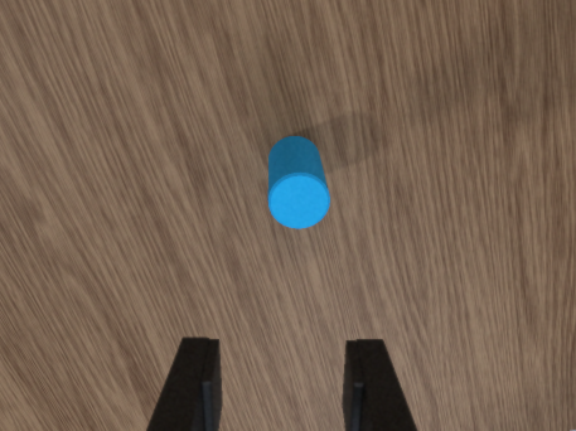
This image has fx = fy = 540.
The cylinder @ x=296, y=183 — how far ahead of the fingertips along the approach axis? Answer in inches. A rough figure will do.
approx. 3 in
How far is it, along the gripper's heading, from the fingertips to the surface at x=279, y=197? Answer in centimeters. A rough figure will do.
approx. 8 cm
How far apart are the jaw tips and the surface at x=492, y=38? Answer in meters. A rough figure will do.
approx. 0.17 m
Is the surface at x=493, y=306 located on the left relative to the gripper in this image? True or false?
false
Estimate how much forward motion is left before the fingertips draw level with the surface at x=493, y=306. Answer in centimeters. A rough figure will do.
approx. 13 cm
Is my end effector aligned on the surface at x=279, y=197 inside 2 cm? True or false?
true
